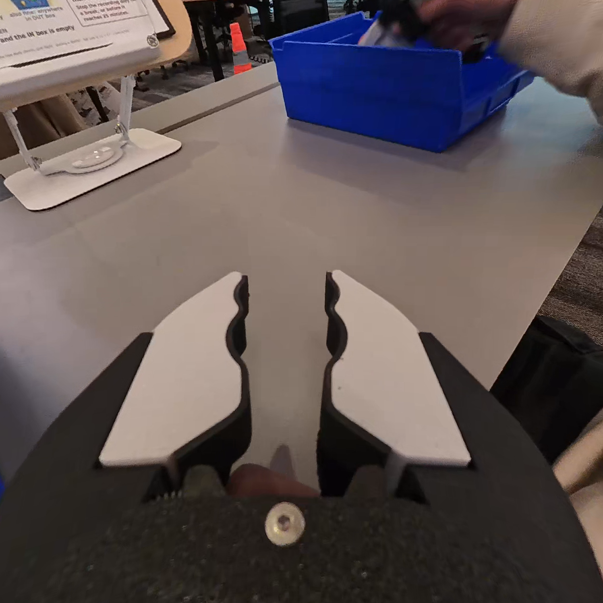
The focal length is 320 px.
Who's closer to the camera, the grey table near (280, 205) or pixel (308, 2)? grey table near (280, 205)
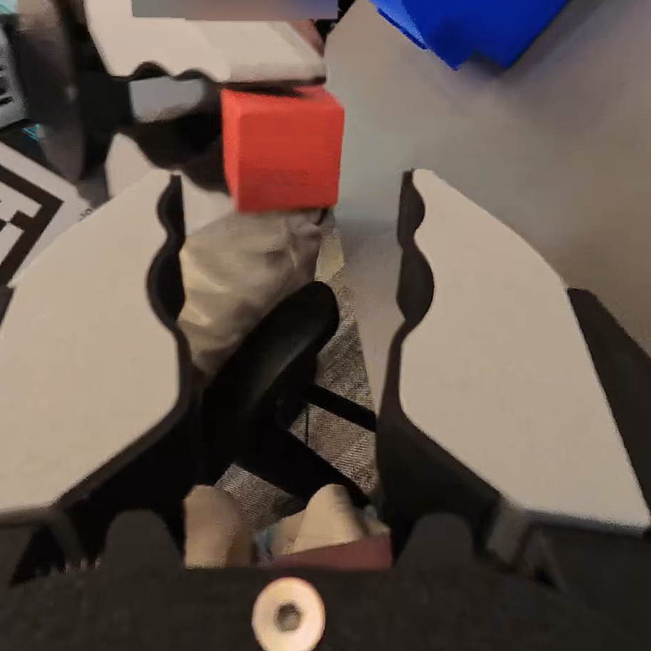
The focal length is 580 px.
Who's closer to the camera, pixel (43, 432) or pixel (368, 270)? pixel (43, 432)
